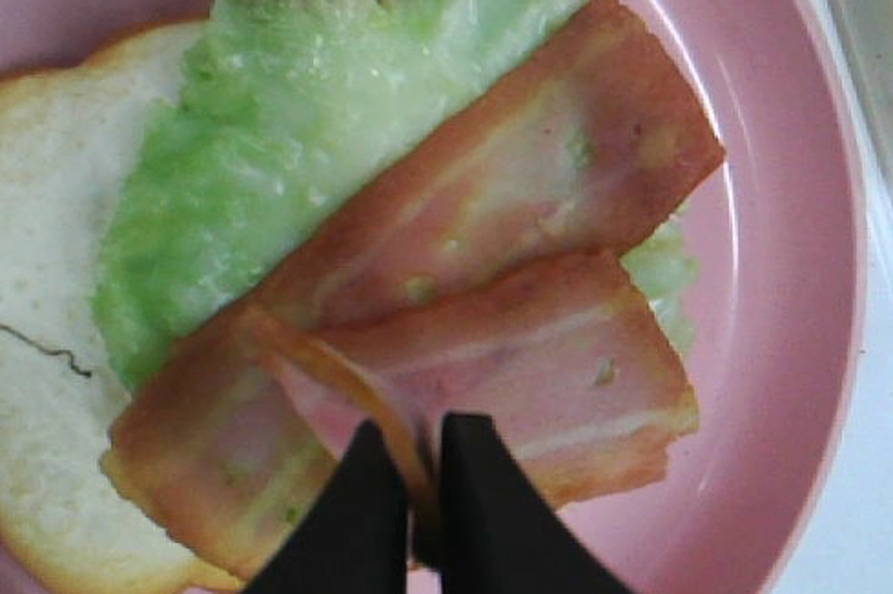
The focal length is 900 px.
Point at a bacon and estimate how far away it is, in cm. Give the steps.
Location: (582, 148)
Endpoints: (149, 514), (673, 66)
Apparent span = √((673 − 149)² + (514 − 66)²) = 689 px
Physical span ≈ 12.5 cm
Distance from the camera = focal length × physical span / apparent span = 900 × 12.5 / 689 = 16.3 cm
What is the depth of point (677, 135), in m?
0.175
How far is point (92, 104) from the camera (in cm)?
14.7
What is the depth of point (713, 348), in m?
0.211
